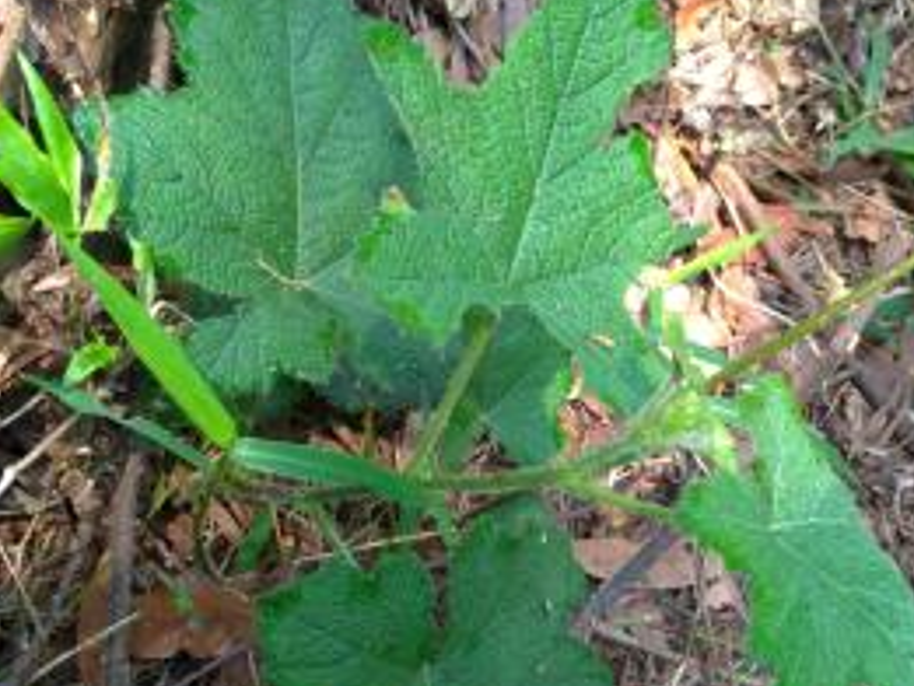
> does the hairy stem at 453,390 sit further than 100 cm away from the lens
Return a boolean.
False
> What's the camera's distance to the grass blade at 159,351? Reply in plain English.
Roughly 57 cm.
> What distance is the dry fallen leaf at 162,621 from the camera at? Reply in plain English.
It's roughly 63 cm from the lens.
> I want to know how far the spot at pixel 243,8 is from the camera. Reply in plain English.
61 cm or so.
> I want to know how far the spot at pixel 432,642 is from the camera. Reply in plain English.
Maybe 59 cm.
